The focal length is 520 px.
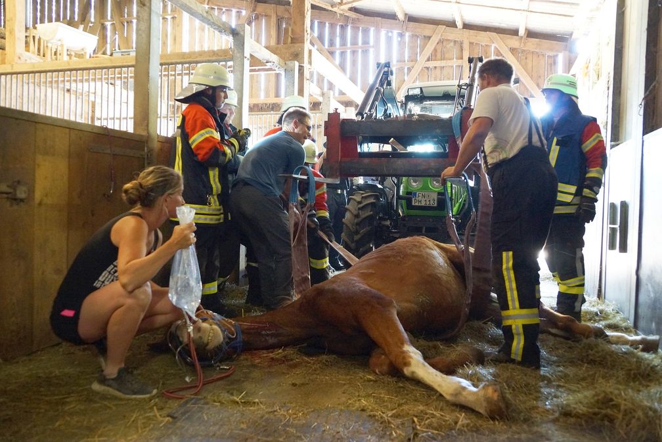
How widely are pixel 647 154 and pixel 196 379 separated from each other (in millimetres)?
3455

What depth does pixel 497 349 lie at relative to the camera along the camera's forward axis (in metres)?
3.21

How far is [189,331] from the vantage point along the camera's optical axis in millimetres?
2785

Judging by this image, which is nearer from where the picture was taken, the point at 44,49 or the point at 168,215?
the point at 168,215

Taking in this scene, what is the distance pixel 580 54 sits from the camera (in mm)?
8391

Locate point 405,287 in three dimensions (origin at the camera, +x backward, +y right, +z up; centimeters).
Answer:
(-335, 48, -42)

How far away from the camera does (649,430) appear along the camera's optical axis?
2043mm

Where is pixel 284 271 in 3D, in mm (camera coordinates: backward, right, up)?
(-4195, -376, -405)

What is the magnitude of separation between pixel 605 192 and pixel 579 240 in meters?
1.68

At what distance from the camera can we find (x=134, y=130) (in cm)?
434

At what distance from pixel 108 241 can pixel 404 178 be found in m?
4.35

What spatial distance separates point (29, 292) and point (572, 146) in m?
3.98

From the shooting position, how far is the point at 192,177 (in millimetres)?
4102

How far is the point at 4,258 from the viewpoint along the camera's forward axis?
298 centimetres

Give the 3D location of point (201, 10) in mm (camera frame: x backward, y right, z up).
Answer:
(-5316, -1308, 2131)

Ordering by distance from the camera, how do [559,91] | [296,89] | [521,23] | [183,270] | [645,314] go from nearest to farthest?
[183,270] → [645,314] → [559,91] → [296,89] → [521,23]

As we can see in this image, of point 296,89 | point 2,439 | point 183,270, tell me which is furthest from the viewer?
point 296,89

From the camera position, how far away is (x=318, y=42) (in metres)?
14.6

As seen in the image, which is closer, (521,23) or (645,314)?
(645,314)

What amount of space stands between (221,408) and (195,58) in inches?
190

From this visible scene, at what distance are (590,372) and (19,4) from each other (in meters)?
8.61

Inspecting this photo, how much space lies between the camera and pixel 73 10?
1549cm

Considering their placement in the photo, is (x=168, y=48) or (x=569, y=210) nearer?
(x=569, y=210)
